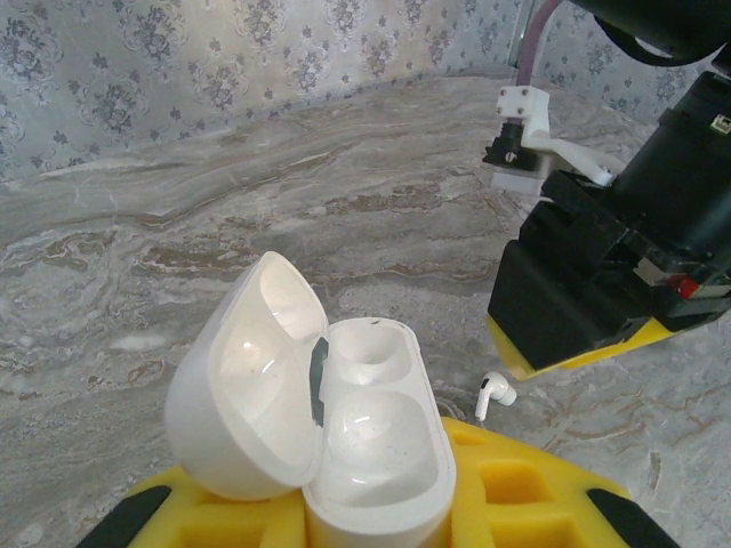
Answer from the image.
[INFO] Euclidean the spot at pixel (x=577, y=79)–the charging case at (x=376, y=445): 0.85m
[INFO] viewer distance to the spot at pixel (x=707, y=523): 0.24m
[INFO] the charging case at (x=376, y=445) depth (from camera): 0.06m
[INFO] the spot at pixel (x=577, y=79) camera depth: 0.75m
